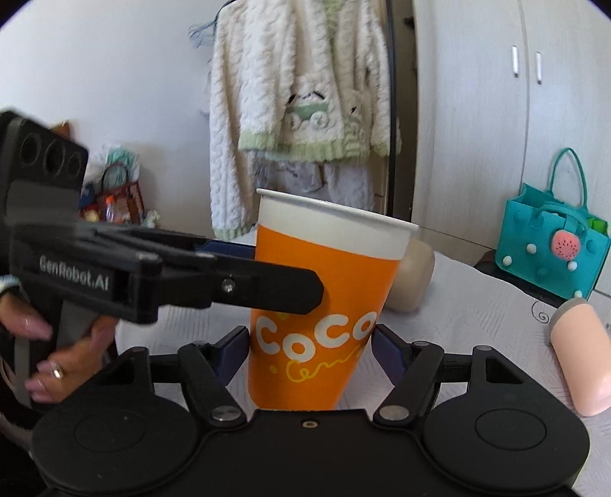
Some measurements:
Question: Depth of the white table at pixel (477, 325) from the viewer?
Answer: 0.259 m

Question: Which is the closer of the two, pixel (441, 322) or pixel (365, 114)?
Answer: Pixel (441, 322)

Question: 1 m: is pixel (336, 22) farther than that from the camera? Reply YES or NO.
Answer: NO

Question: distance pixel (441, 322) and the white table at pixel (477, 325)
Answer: 0.044 m

